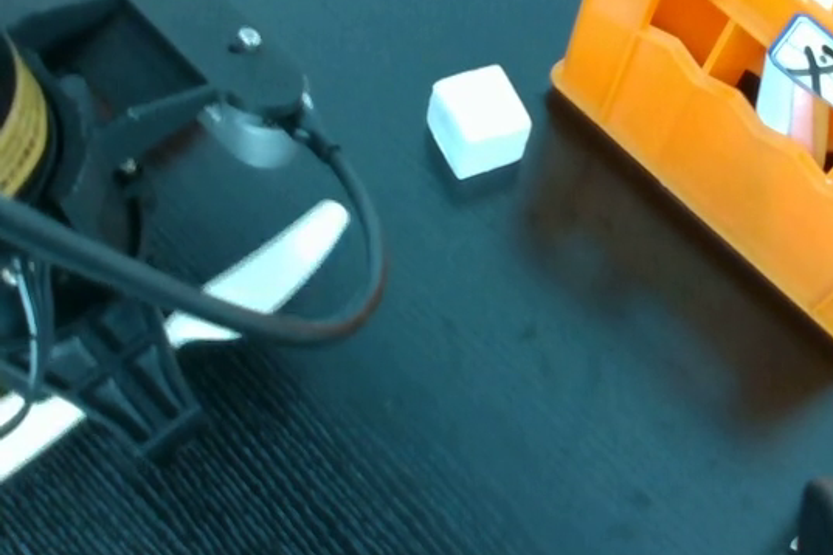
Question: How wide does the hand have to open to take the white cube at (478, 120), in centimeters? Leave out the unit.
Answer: 4.4

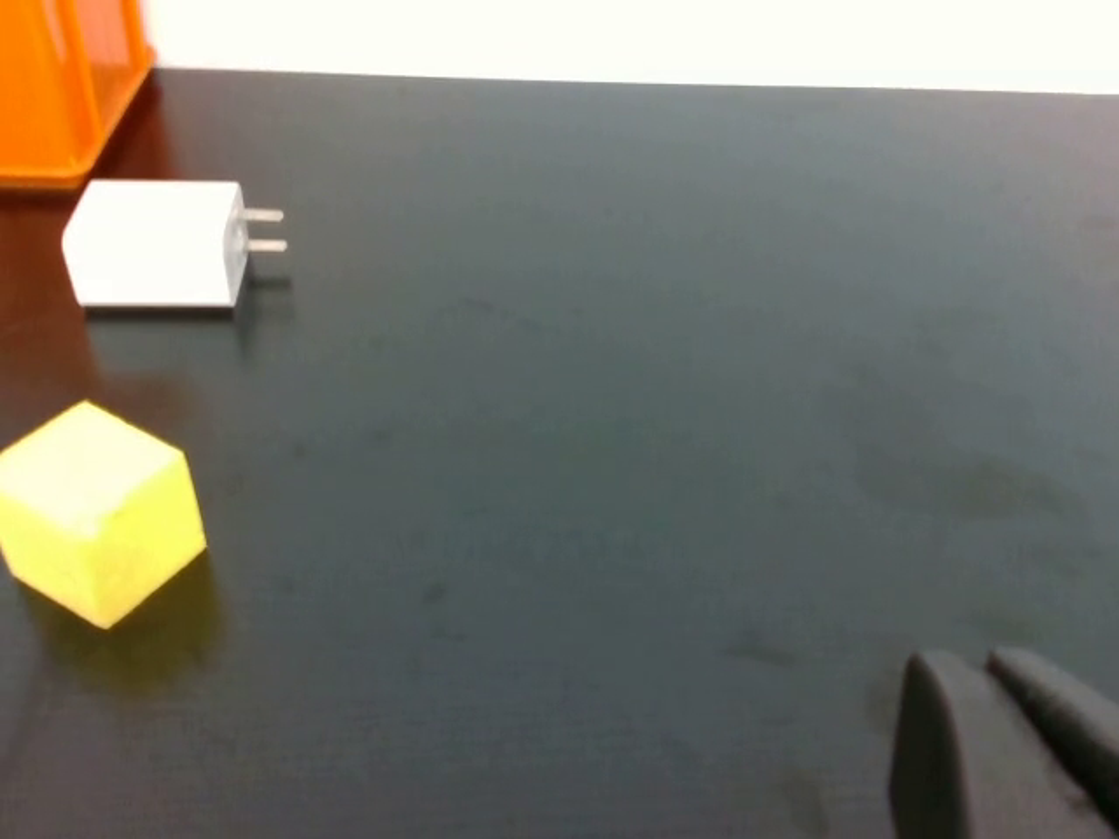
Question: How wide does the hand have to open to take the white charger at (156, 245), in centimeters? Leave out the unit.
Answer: 4.6

